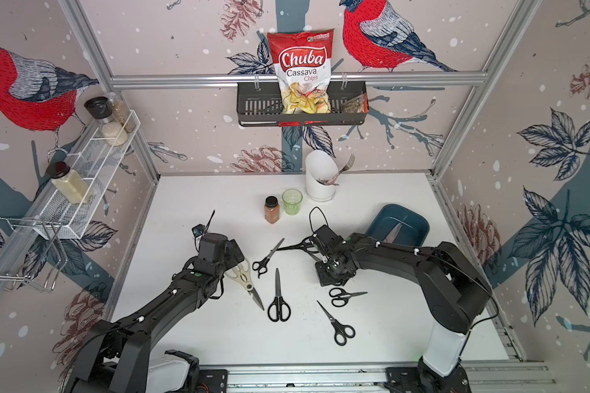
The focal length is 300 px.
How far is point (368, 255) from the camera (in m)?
0.626
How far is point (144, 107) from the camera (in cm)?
104.9
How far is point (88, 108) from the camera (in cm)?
79.6
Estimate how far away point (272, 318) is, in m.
0.852
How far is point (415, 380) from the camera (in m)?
0.744
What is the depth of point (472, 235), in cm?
105.8
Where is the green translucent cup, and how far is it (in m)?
(292, 198), 1.090 m
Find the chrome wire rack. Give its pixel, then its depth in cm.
(34, 254), 69.9 cm
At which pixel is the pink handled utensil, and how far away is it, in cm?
(350, 162), 105.1 cm
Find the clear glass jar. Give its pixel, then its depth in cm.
(121, 110), 86.3 cm
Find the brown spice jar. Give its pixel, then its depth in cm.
(272, 206), 100.8 cm
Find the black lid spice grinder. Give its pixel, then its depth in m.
(100, 109), 0.787 m
